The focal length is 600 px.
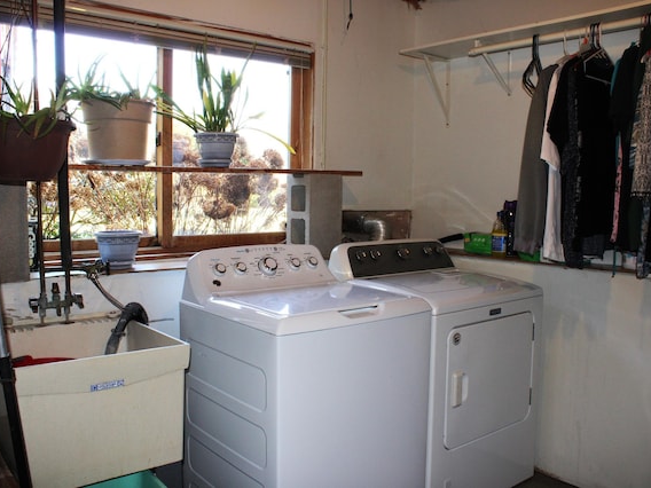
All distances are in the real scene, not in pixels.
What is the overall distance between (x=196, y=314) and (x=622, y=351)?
1693 millimetres

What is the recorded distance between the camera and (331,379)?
69.3 inches

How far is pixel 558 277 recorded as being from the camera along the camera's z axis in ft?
8.54

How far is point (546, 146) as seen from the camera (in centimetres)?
236

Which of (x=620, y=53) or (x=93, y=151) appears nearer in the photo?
(x=93, y=151)

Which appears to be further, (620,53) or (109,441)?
(620,53)

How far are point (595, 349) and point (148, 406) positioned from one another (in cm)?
183

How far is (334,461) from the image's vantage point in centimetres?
178

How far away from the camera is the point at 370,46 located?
315 cm

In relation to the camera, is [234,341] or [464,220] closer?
[234,341]

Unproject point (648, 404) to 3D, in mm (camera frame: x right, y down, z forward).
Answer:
(1267, 632, 2357)

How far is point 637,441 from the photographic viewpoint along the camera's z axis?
94.0 inches

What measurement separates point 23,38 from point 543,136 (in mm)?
1992

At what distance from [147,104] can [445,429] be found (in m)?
1.54

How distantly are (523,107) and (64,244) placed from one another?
211cm

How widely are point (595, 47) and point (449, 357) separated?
1370mm

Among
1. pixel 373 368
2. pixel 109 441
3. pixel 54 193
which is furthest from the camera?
pixel 54 193

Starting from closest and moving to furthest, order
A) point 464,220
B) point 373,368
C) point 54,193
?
point 373,368 < point 54,193 < point 464,220

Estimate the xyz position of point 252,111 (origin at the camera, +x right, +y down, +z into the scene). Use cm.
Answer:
(-33, -61, 278)

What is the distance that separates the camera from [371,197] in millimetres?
3211

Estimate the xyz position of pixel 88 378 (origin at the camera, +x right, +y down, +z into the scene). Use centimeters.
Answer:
(-59, 34, 152)

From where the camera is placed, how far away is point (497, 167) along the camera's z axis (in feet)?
9.78

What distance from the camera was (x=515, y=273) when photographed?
9.02ft
